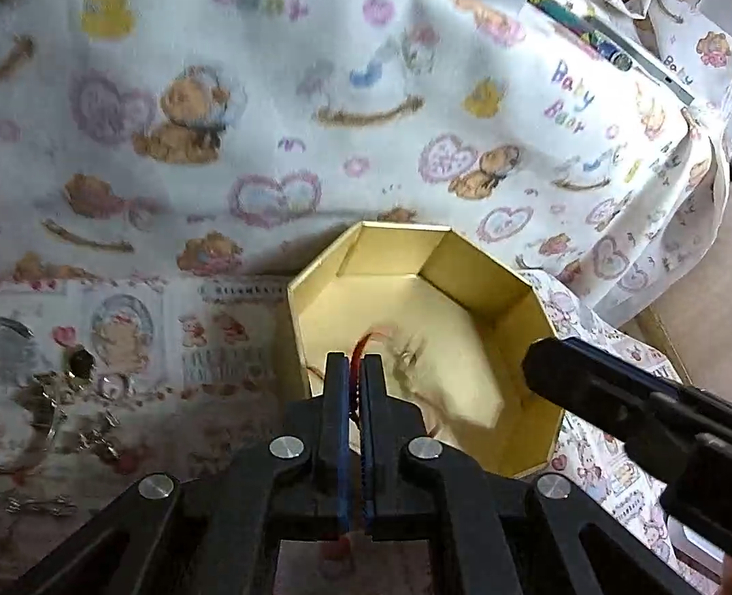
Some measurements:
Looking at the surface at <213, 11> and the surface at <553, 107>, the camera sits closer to the surface at <213, 11>.
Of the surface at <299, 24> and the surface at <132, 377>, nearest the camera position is the surface at <299, 24>.
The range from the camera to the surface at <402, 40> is 11 cm.
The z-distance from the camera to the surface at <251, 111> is 12 cm.
